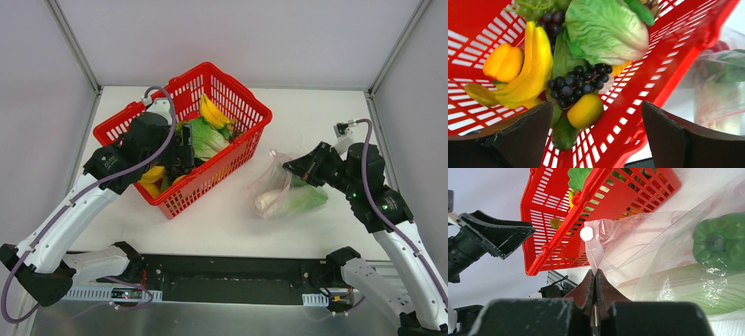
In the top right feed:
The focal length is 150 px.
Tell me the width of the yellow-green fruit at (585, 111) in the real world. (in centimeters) Approximately 5.1 cm
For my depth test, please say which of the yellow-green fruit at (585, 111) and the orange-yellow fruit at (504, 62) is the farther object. The orange-yellow fruit
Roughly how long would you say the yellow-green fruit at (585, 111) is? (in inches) Approximately 2.8 in
